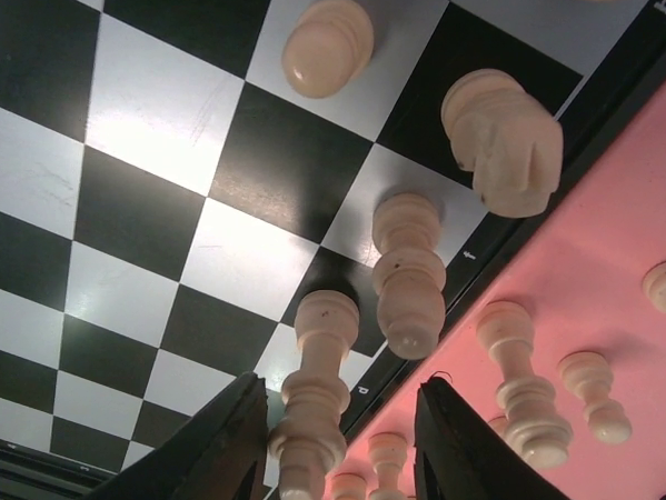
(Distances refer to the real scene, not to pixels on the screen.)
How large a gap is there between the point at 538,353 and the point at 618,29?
104 millimetres

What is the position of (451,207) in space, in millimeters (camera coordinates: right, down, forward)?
(29, -10, 106)

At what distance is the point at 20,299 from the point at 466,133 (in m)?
0.14

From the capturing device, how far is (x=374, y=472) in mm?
201

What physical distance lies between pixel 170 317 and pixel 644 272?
0.14 meters

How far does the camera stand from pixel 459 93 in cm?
8.6

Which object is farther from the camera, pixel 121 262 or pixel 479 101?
pixel 121 262

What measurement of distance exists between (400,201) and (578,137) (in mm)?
41

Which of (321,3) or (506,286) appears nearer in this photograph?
(321,3)

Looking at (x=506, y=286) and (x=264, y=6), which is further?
(x=506, y=286)

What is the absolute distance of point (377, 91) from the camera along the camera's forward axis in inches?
3.65

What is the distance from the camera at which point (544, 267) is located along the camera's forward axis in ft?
0.42

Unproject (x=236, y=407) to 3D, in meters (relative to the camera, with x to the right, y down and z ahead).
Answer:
(-0.017, 0.027, 0.075)

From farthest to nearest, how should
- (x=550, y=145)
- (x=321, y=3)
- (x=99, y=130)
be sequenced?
1. (x=99, y=130)
2. (x=321, y=3)
3. (x=550, y=145)

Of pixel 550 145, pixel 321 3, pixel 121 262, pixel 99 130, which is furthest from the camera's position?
pixel 121 262

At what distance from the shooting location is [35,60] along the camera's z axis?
0.10 m

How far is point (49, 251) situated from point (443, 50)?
0.12 m

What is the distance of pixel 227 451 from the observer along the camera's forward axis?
6.8cm

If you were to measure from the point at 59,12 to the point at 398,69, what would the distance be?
7.2cm

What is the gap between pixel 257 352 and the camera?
14.2 centimetres

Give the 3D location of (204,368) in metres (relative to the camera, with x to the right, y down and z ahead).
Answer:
(-0.044, 0.040, 0.149)

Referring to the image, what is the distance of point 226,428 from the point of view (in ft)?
0.22

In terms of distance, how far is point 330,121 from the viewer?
0.10 metres
